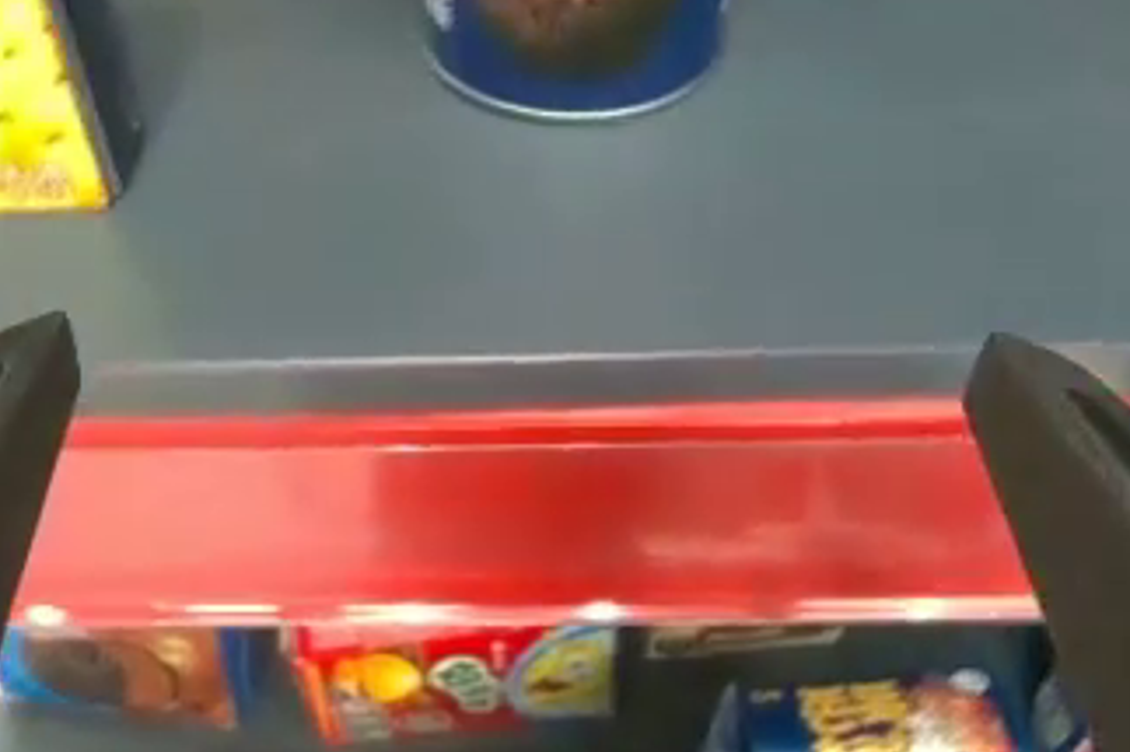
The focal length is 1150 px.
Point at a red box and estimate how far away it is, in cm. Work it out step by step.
Position in the image: (397, 680)
Edge pixels: (303, 685), (614, 681)
Span in the image = √((614 − 303)² + (685 − 681)²) = 311 px
Physical span ≈ 14.4 cm
Distance from the camera = focal length × physical span / span in the image = 1150 × 14.4 / 311 = 53.2 cm
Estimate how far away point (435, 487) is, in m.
0.190
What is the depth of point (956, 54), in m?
0.234
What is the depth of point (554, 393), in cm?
19.1
